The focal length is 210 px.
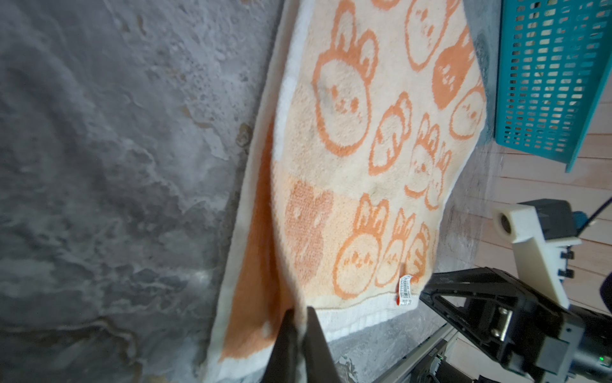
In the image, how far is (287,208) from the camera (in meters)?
0.103

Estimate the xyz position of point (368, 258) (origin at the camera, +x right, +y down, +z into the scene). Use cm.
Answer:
(5.2, 4.3, 16.1)

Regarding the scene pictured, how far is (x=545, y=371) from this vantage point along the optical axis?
0.574ft

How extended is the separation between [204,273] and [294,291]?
40 millimetres

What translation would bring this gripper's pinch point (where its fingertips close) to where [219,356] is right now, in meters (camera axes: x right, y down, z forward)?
(-0.036, 0.016, 0.003)

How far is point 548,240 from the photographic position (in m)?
0.187

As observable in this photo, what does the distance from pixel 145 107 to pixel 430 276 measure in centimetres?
29.1

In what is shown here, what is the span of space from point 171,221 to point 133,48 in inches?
1.94

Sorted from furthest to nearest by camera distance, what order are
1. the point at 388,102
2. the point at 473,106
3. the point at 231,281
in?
the point at 473,106, the point at 388,102, the point at 231,281

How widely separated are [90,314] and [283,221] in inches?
2.75

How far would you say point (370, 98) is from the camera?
12.4cm

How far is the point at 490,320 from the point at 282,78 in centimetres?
26.7

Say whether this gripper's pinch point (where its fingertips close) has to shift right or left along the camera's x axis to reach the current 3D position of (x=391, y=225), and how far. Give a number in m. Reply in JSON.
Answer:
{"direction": "right", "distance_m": 0.075}

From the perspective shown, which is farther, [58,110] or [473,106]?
[473,106]

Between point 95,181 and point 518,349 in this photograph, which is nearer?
point 95,181

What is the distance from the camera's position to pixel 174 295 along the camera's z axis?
81 mm

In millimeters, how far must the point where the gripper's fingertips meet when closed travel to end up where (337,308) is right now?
63

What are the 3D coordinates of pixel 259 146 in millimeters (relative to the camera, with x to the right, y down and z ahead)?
(-17, -20, 90)

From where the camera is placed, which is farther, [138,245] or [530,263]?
[530,263]

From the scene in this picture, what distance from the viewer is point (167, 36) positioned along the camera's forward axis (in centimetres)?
6.4

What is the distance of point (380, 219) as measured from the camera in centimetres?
15.9

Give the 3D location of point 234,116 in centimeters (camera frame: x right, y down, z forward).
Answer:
(-2.5, -2.9, 8.2)

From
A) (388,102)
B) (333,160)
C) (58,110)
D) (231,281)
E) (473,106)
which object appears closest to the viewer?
(58,110)

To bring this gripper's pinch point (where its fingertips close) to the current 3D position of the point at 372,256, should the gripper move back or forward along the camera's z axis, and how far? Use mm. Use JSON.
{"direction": "forward", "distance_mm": 70}

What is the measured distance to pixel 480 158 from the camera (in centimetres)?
37.4

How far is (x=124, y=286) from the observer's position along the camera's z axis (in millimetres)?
70

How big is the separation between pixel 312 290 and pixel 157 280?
8.0 cm
